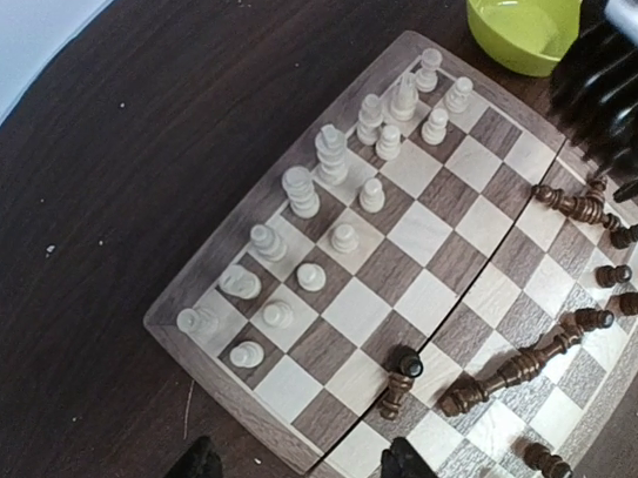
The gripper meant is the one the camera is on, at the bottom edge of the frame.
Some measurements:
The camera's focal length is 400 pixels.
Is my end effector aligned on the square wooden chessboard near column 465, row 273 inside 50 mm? no
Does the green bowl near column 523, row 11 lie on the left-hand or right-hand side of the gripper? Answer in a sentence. The answer is right.
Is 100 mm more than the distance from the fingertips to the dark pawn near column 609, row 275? no
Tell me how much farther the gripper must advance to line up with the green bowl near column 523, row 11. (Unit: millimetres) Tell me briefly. The green bowl near column 523, row 11: 267 mm.
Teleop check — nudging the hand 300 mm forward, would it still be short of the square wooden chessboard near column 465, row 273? no
